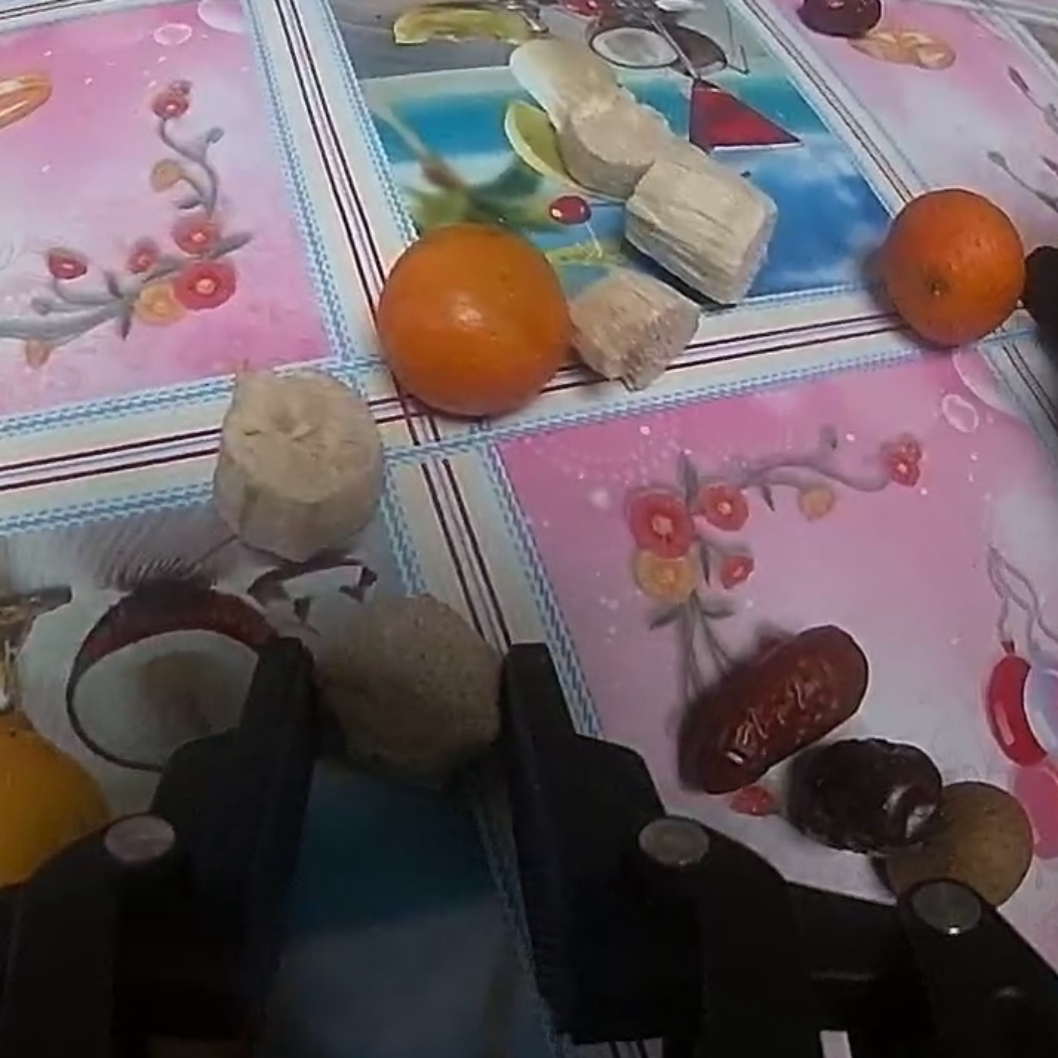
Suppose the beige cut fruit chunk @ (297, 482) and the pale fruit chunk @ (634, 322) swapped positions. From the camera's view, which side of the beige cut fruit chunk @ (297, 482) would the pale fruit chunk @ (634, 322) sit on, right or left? Left
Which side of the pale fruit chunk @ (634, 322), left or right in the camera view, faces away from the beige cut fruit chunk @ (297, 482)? Right
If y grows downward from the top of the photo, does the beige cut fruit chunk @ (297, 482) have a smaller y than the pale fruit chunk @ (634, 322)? No
